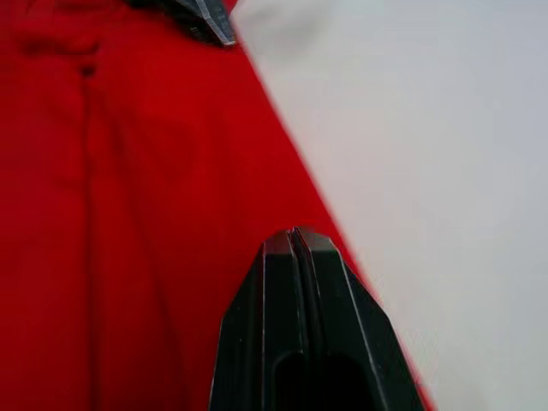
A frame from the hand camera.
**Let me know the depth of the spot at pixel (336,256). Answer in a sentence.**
In this image, the depth of the spot at pixel (336,256) is roughly 7.0 cm.

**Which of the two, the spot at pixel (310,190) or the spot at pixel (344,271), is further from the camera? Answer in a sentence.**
Seen from the camera, of the spot at pixel (310,190) and the spot at pixel (344,271) the further one is the spot at pixel (310,190).

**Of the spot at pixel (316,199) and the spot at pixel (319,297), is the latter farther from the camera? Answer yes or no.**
no

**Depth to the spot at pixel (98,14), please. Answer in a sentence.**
In camera coordinates, the spot at pixel (98,14) has a depth of 19.2 cm.

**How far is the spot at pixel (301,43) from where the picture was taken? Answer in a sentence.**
The distance between the lens and the spot at pixel (301,43) is 21.4 cm.

